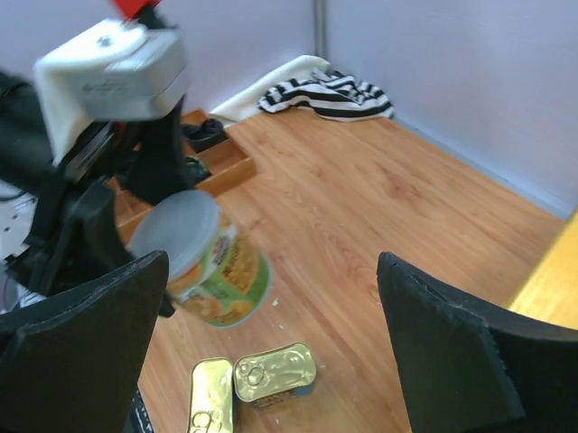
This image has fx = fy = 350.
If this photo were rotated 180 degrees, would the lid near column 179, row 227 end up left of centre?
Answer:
no
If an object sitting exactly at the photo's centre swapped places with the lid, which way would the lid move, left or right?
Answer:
right
